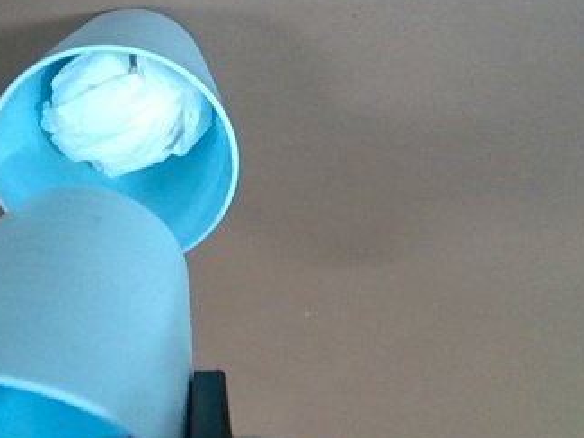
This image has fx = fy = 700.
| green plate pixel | green plate not visible |
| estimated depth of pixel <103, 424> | 18.2 centimetres |
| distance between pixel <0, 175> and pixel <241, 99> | 11.0 centimetres |
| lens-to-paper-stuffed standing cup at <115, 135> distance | 23.3 centimetres |
